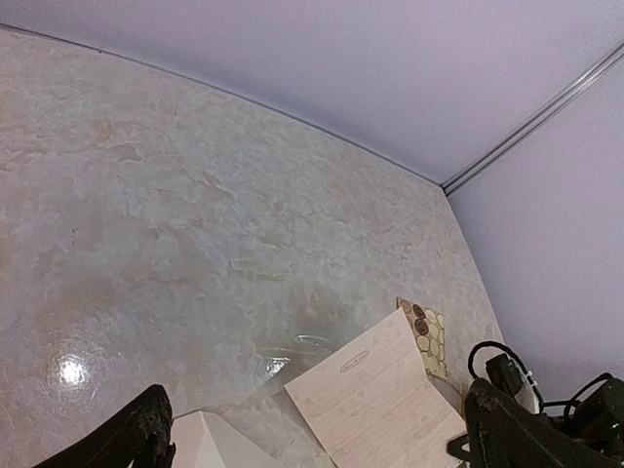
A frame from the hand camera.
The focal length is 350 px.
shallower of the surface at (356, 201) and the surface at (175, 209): the surface at (175, 209)
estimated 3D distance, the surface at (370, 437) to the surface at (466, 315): 40cm
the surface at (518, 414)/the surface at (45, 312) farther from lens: the surface at (45, 312)
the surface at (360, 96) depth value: 63cm
